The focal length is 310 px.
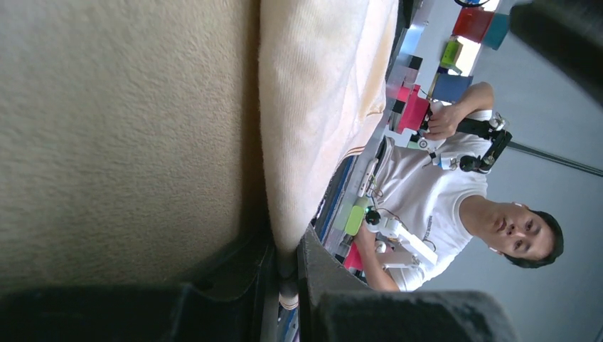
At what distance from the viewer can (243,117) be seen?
8.6 centimetres

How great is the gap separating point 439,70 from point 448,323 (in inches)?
98.23

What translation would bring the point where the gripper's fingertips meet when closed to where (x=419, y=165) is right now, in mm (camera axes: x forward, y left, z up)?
(958, -421, 49)

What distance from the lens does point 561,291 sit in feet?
8.225

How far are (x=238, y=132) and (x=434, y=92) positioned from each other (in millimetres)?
2355

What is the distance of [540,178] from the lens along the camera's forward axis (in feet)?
7.761

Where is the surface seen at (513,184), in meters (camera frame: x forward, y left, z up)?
(2.415, -1.650, -0.100)

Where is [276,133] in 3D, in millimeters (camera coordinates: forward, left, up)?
(87, 8, 11)

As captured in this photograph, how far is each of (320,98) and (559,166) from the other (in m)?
2.952

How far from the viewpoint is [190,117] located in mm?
64

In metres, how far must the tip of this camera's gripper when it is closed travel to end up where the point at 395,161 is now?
1.032

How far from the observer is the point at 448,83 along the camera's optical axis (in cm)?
216.9

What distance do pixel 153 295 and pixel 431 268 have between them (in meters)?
1.091

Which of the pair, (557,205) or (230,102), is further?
(557,205)

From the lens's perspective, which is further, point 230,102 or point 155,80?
point 230,102

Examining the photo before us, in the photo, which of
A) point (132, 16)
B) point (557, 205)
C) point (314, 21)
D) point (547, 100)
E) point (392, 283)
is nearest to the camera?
point (132, 16)

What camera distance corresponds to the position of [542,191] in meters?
2.382

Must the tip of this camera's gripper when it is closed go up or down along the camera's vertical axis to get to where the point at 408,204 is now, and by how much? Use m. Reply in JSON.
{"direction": "down", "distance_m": 0.092}

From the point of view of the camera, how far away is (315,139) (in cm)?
9.6

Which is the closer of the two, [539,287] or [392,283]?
[392,283]

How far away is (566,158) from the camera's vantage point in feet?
7.522

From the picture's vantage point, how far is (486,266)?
255.6cm

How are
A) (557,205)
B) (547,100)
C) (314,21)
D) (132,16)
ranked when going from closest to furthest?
(132,16)
(314,21)
(547,100)
(557,205)

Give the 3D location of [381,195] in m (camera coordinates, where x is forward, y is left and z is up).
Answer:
(1.119, -0.277, -0.085)

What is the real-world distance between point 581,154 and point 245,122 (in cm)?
301.1

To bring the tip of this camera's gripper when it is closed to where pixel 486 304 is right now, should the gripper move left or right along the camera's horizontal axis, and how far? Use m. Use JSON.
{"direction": "right", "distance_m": 0.027}

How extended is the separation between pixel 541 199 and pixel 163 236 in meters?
3.008
